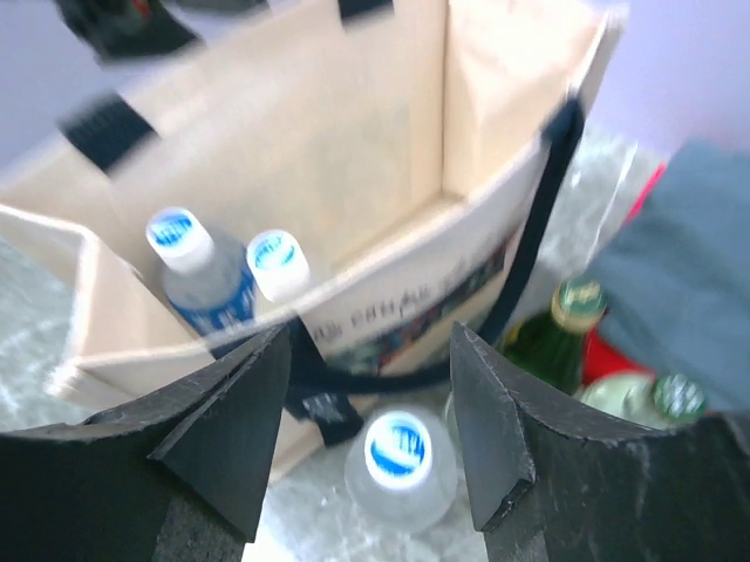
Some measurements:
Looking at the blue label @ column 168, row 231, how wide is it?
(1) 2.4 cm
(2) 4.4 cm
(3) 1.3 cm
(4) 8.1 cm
1
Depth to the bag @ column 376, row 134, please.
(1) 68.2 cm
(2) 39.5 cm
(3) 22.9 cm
2
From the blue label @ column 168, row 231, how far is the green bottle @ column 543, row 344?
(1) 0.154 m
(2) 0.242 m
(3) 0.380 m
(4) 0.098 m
2
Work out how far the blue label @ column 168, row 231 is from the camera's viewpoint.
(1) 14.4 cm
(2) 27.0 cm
2
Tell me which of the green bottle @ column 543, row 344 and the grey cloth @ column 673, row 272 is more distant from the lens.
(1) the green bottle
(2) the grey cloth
2
